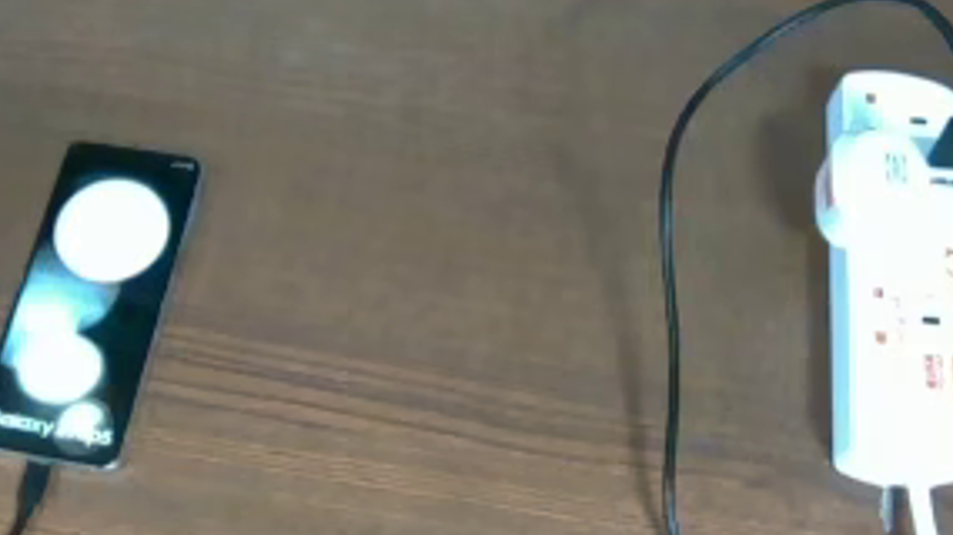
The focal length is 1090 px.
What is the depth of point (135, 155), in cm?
55.4
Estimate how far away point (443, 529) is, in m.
0.472
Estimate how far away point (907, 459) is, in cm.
45.9
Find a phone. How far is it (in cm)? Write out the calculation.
Pixel: (75, 346)
Endpoints: (25, 285), (157, 323)
Apparent size = √((157 - 25)² + (323 - 285)²) = 137 px
Real size ≈ 6.8 cm
Distance = focal length · real size / apparent size = 1090 · 6.8 / 137 = 54.1 cm
